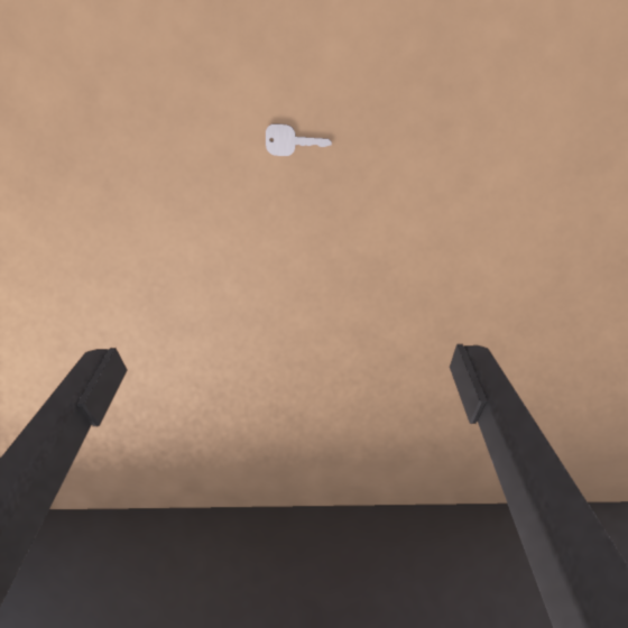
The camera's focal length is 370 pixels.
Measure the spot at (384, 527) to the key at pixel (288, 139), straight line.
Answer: About 736 millimeters
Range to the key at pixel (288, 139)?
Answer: About 316 millimeters
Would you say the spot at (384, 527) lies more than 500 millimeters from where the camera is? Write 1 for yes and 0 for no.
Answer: 1
